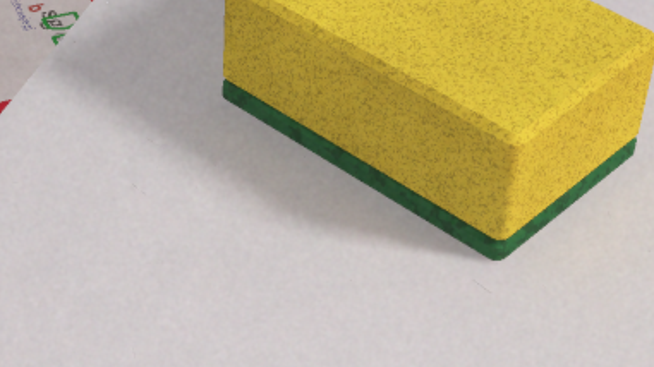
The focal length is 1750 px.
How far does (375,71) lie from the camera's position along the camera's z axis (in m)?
0.427

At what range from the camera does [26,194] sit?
1.446 feet

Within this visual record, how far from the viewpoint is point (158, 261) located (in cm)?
42.5

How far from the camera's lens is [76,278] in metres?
0.419

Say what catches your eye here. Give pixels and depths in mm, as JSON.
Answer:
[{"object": "sponge", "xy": [436, 72], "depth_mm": 424}]

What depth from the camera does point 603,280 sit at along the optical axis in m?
0.430

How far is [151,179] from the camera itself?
0.448 m
